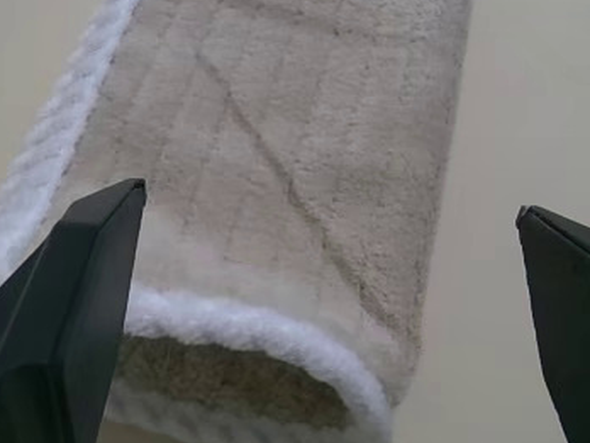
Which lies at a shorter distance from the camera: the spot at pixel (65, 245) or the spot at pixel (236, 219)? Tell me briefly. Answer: The spot at pixel (65, 245), by the look of it.
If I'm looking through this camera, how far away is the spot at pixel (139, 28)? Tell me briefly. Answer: Looks like 20.1 cm.
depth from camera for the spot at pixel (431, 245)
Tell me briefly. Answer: Close to 18.3 cm.
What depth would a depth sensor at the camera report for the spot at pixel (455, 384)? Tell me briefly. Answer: Roughly 18.4 cm from the viewpoint.
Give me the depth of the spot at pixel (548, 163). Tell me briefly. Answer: Approximately 21.0 cm.
